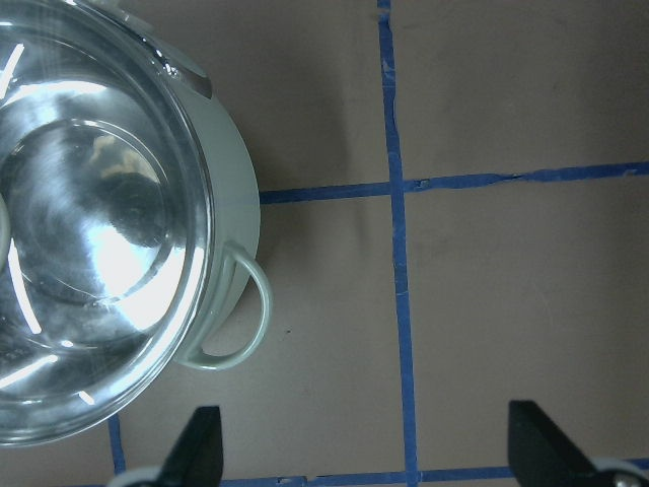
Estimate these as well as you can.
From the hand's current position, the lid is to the left.
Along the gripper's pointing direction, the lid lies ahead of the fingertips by 17 cm.
